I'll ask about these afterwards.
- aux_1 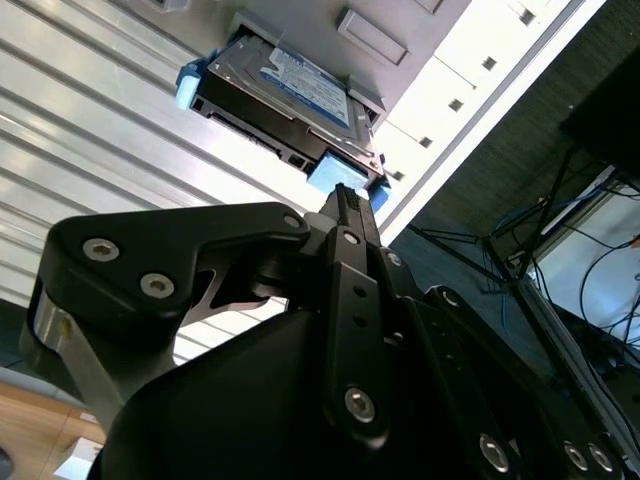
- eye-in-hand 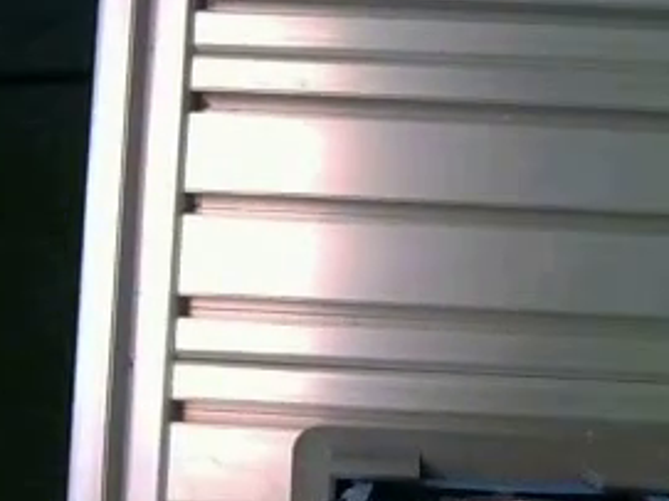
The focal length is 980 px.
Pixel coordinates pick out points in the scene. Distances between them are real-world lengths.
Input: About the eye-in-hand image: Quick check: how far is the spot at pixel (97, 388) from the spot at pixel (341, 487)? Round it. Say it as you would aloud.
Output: Four inches.
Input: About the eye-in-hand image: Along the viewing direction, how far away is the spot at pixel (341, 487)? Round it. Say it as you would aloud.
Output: Thirteen inches.
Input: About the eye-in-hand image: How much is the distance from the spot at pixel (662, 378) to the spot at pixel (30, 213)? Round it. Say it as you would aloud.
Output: Thirty-nine inches.
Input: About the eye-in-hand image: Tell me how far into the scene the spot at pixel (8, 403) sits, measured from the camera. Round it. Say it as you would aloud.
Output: Forty-seven inches.
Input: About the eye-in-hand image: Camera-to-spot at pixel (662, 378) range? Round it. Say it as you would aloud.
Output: Fourteen inches.
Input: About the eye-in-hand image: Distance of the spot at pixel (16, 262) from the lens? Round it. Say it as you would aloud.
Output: Forty-eight inches.
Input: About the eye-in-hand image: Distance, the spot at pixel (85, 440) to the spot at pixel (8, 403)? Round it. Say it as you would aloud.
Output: Thirty-five inches.
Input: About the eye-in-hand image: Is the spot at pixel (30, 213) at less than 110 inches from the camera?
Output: Yes.
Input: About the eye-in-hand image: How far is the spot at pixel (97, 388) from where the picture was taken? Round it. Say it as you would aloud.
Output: Fifteen inches.
